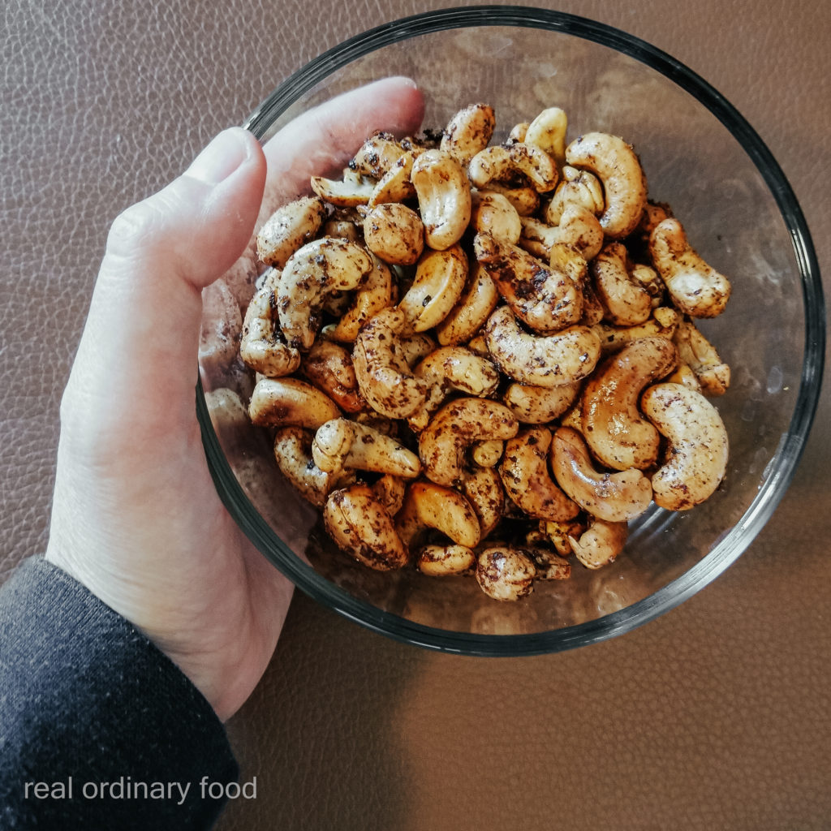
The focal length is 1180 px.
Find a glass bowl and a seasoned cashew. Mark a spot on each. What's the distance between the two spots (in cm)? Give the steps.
Glass bowl: pixel (716, 226), depth: about 30.9 cm
Seasoned cashew: pixel (621, 404), depth: about 26.5 cm
Gap across the image: about 5.7 cm
Depth gap = 30.9 - 26.5 = 4.4 cm
Total distance = sqrt(gap across the image^2 + depth gap^2) = sqrt(5.7^2 + 4.4^2) = 7.2 cm
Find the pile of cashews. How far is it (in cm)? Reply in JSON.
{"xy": [486, 353], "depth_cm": 26.8}
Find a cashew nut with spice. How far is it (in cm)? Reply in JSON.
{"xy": [686, 445], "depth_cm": 26.5}
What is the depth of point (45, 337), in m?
0.333
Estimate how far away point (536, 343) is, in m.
0.257
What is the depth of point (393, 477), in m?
0.274
